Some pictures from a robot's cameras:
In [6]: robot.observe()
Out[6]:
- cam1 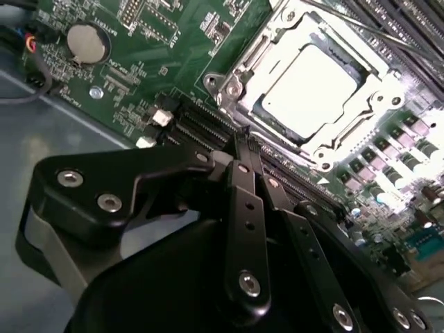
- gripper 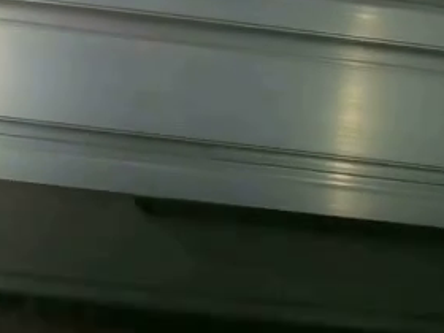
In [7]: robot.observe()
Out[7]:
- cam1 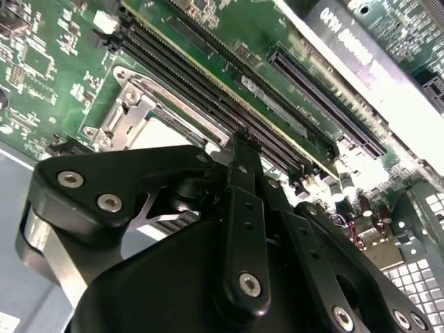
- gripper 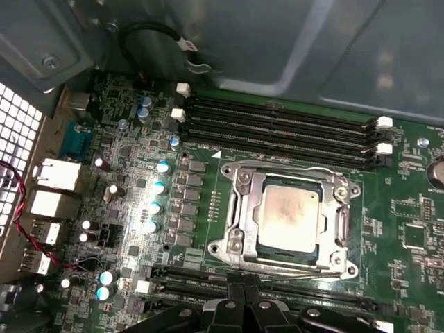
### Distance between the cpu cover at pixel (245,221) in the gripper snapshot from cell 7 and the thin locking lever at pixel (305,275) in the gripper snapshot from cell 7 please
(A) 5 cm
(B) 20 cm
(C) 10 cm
A

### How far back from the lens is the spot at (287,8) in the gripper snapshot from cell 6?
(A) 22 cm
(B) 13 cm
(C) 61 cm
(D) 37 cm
A

